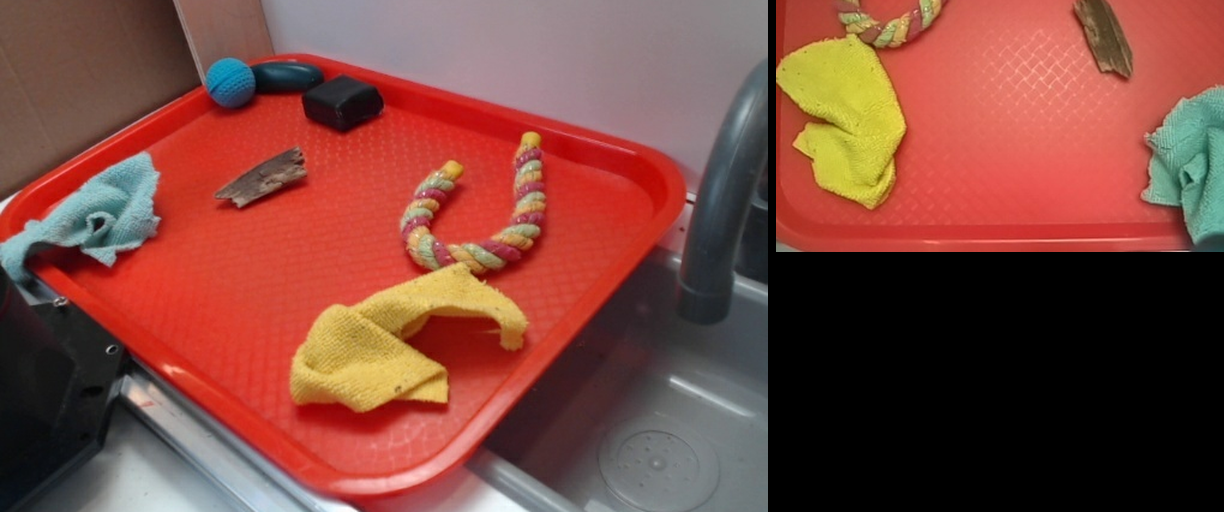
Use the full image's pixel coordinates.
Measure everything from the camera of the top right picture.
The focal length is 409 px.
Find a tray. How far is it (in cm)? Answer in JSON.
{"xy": [1023, 132], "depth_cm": 28.4}
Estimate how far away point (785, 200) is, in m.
0.277
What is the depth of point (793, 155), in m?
0.281
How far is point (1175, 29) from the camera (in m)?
0.292
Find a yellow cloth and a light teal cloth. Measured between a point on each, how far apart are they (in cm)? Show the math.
Yellow cloth: pixel (850, 113), depth: about 26.9 cm
Light teal cloth: pixel (1201, 158), depth: about 27.7 cm
Offset across the image: about 23.9 cm
Depth offset = 27.7 - 26.9 = 0.8 cm
Straight-line distance = sqrt(offset across the image^2 + depth offset^2) = sqrt(23.9^2 + 0.8^2) = 23.9 cm
